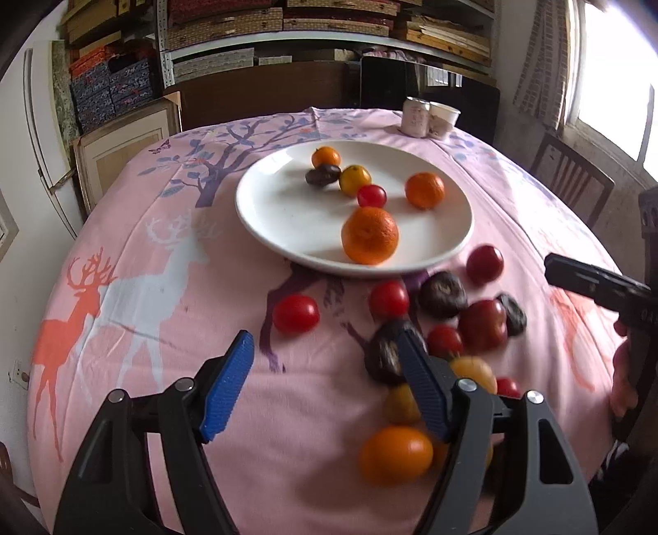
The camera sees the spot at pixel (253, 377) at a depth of 15.3 centimetres.
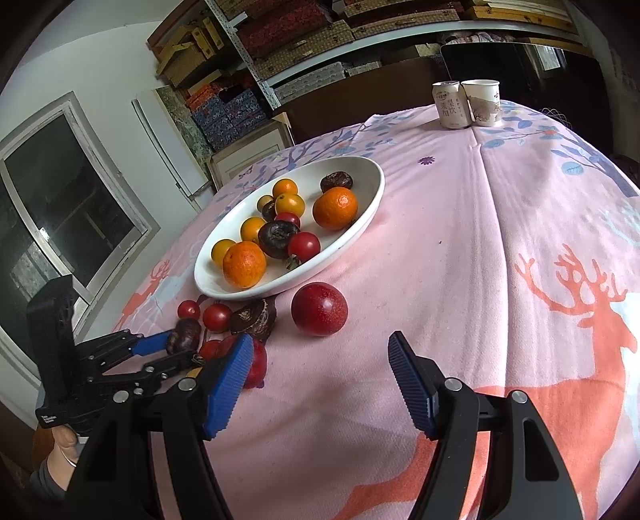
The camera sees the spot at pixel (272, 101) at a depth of 111.0 centimetres.
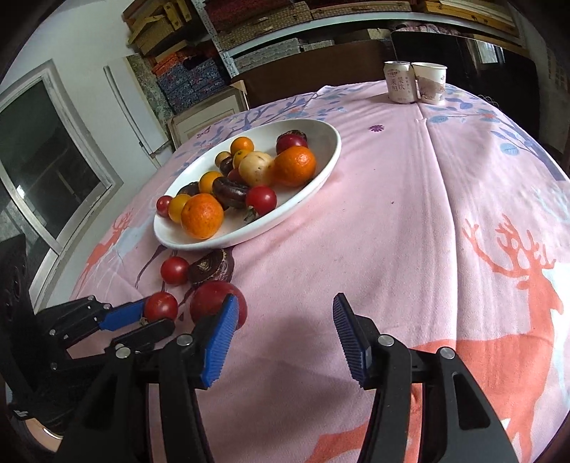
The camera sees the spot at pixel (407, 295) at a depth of 12.2 centimetres.
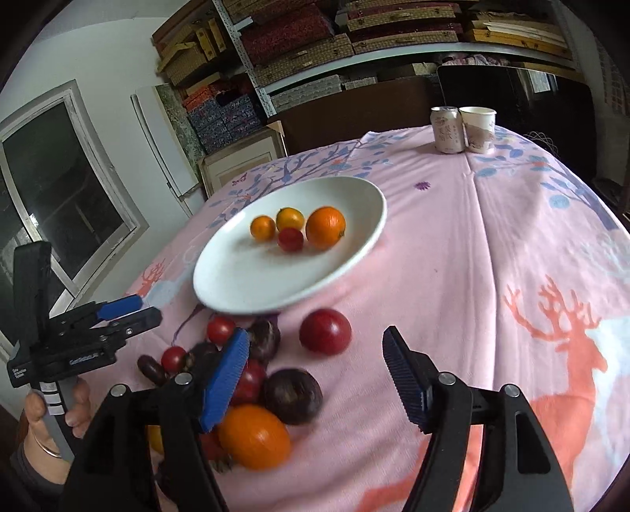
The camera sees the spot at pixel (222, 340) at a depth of 21.2 centimetres.
